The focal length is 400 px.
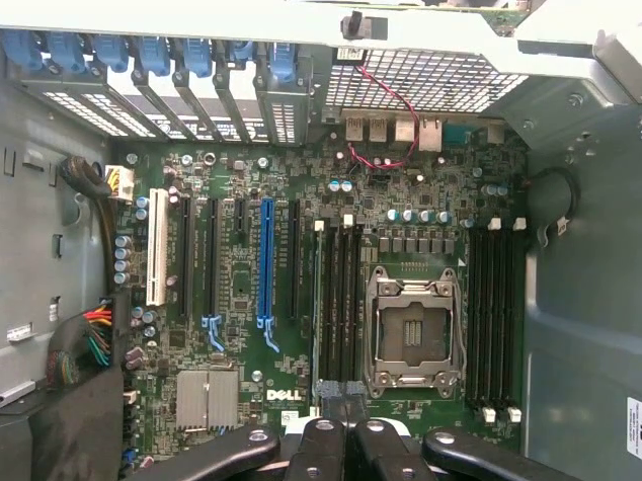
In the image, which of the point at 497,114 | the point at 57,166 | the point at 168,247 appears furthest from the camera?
the point at 168,247

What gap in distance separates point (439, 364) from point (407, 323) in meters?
0.041

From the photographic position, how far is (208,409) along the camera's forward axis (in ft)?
0.985

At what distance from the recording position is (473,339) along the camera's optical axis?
31.7 cm

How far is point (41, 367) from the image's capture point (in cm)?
23.1

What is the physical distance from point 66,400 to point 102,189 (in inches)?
5.08

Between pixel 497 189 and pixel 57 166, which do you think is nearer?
pixel 57 166

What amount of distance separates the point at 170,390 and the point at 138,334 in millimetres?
50

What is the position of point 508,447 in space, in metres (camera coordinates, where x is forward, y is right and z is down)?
(0.321, 0.154, 0.170)

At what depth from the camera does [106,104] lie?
0.231 m

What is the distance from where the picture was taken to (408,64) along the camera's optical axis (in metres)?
0.215

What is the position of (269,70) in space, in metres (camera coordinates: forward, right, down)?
(0.198, -0.025, -0.084)

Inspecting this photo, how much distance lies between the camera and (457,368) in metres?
0.318

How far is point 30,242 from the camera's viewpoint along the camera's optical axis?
0.731 feet

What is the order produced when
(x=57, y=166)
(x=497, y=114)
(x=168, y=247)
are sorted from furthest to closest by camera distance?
(x=168, y=247)
(x=497, y=114)
(x=57, y=166)

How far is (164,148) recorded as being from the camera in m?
0.311

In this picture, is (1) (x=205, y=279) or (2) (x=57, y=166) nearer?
(2) (x=57, y=166)

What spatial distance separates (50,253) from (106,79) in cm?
11.3

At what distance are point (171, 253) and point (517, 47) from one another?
0.263 metres

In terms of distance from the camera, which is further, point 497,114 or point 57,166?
point 497,114

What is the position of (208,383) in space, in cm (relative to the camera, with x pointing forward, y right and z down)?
(30.2, -8.6, 10.9)

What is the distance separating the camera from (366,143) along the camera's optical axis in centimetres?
31.7

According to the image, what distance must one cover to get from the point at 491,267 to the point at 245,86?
0.234 m
